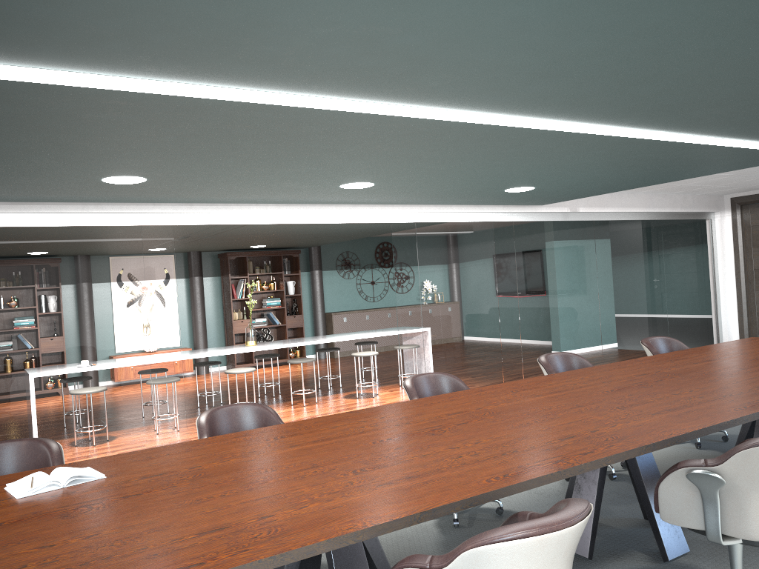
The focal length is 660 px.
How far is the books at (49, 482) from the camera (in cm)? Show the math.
Endpoints: (5, 490), (95, 469)
True span ~ 32.1 cm
Span in pixels = sqrt((95 - 5)**2 + (490 - 469)**2) = 92 px
Distance from the camera = focal length * true span / span in pixels = 660 * 32.1 / 92 = 230.3 cm
